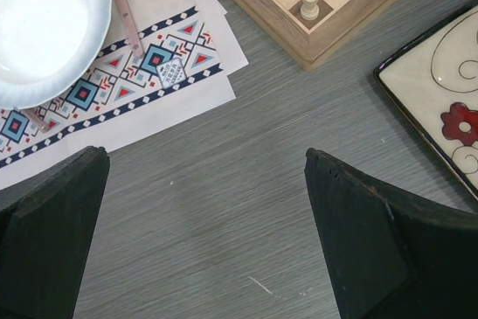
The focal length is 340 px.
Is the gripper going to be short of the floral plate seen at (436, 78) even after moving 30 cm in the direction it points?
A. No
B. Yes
A.
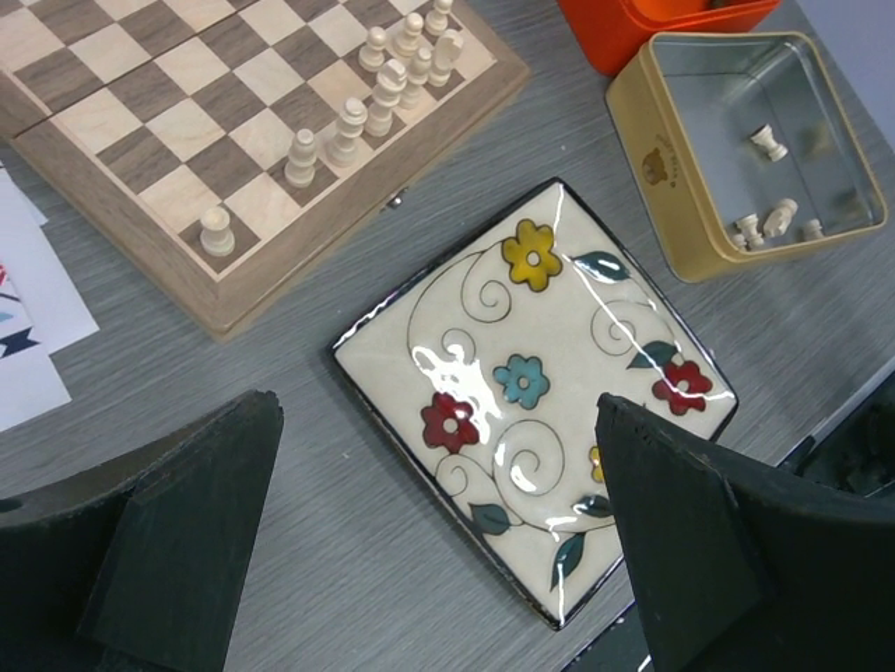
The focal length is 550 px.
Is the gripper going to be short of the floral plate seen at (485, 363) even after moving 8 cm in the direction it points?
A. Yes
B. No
A.
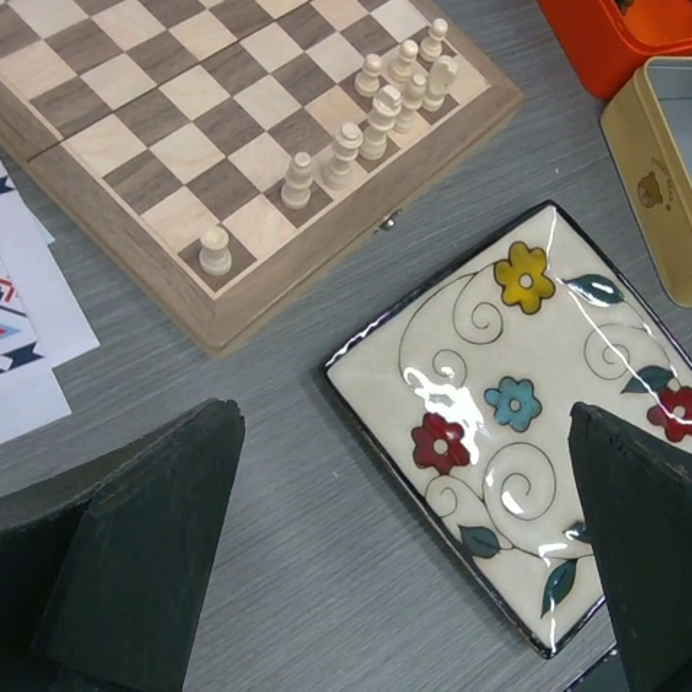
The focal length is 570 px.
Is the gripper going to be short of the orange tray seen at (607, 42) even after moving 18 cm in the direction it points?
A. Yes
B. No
A.
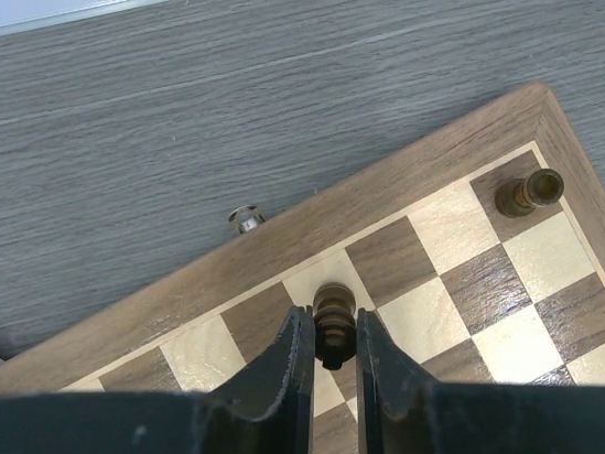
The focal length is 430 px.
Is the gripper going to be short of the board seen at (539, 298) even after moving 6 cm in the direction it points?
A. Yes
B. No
B.
